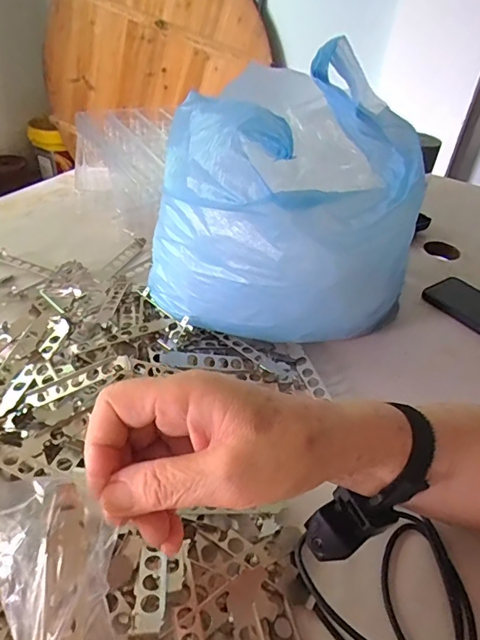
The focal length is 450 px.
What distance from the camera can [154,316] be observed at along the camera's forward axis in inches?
21.54

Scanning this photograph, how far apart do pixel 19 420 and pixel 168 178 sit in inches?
11.23

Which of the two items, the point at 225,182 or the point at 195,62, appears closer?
the point at 225,182

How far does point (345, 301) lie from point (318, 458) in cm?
26.4

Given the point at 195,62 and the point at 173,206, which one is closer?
the point at 173,206

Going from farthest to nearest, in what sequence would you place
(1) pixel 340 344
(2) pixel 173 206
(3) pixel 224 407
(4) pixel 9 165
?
(4) pixel 9 165 → (1) pixel 340 344 → (2) pixel 173 206 → (3) pixel 224 407

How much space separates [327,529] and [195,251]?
28.3 centimetres

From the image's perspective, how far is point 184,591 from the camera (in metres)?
0.320

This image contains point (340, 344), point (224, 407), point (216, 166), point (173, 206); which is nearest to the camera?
point (224, 407)

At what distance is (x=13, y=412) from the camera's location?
1.351 feet

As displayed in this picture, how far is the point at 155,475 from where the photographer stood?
0.218m

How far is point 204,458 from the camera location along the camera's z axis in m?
0.219

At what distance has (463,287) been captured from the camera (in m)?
0.639

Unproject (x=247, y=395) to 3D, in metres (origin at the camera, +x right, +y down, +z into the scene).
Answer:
(0.004, 0.039, 0.233)

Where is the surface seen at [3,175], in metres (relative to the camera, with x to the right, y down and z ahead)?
(-1.092, -0.665, 2.090)

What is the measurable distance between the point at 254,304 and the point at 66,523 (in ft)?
0.961

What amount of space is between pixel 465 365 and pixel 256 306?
0.271 meters

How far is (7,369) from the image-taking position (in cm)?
46.6

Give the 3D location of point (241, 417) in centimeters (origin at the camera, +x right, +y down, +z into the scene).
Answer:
(0.1, 4.8, 22.2)

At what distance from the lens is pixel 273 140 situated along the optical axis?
43.4 cm

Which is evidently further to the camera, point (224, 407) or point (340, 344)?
point (340, 344)

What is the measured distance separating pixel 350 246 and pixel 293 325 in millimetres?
108

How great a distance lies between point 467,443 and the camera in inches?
12.21
